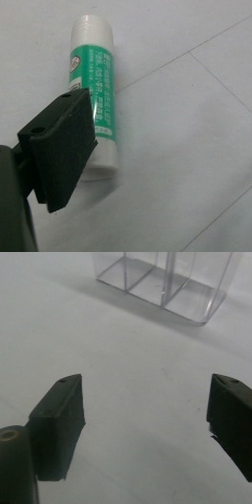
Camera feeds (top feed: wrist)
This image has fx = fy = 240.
Question: How much depth separates the surface at <51, 167> from the surface at <195, 141>, in centimeters?
Answer: The surface at <195, 141> is farther by 6 centimeters.

Question: How much depth separates the surface at <149, 161> from the surface at <12, 86>, in centimeters?
Answer: The surface at <12, 86> is farther by 3 centimeters.

Question: Tell me how far into the scene the surface at <171, 98> sits, measured from the camera. Give it in centimeters.
Answer: The surface at <171, 98> sits about 15 centimeters away.

